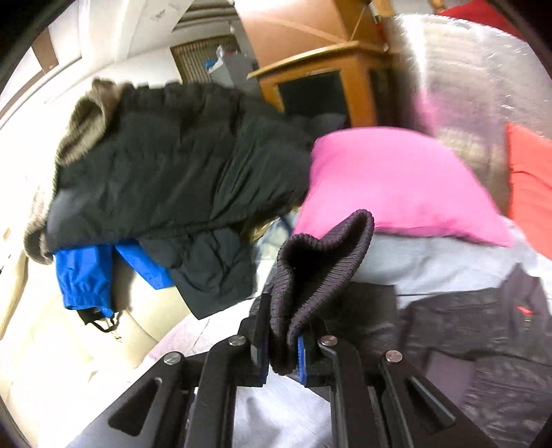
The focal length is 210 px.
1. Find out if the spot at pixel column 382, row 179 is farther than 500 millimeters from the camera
no
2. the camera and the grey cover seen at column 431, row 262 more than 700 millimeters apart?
no
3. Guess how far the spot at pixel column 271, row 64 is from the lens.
521 millimeters
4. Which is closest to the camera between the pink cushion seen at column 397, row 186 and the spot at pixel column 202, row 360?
the spot at pixel column 202, row 360
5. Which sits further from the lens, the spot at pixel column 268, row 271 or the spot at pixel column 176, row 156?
the spot at pixel column 268, row 271
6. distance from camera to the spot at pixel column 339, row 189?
284 millimeters
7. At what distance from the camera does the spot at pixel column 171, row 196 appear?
300 millimeters
